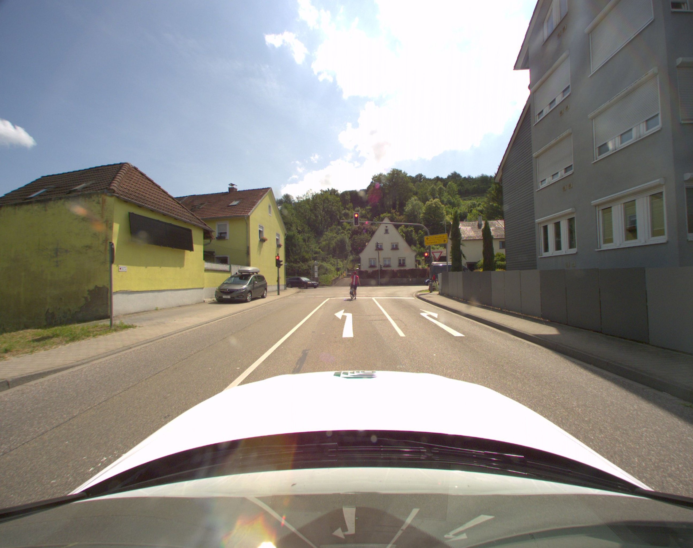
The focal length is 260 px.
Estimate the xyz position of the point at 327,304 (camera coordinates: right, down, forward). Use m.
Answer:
(-1.15, 1.55, 12.56)

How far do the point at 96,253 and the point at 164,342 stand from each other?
20.8 feet

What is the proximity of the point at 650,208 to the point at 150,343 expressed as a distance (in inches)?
495

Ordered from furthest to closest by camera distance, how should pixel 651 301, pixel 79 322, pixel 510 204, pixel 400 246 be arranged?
pixel 400 246 → pixel 510 204 → pixel 79 322 → pixel 651 301

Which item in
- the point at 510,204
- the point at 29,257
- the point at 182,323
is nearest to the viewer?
the point at 182,323

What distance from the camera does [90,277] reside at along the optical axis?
961 cm

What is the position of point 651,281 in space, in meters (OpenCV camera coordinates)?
(5.54, 0.17, 4.78)

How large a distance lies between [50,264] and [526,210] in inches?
825

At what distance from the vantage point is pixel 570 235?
9.28 meters

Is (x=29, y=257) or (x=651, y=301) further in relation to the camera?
(x=29, y=257)

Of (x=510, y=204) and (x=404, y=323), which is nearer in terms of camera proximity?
(x=404, y=323)

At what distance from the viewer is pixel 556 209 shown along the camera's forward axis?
30.8 feet

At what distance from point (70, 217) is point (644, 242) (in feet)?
60.8

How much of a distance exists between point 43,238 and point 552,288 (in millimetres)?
18271

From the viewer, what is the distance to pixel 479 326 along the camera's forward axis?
7.36 meters

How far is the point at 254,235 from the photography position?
21.1m

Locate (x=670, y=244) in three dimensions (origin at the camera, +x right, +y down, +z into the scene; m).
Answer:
(7.36, -0.64, 5.97)

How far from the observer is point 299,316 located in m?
9.22

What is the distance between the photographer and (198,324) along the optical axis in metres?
8.38

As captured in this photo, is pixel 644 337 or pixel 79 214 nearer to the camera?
pixel 644 337

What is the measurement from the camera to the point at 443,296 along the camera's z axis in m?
14.9

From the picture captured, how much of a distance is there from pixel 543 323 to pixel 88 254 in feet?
50.1

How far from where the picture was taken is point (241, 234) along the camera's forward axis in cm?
2051
